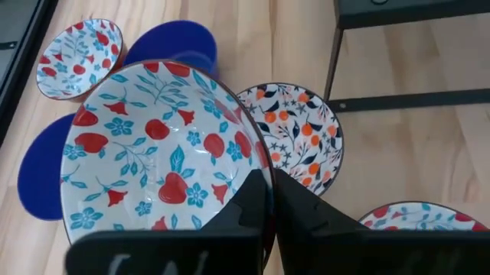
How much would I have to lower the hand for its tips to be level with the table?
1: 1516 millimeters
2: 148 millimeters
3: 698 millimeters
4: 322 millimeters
2
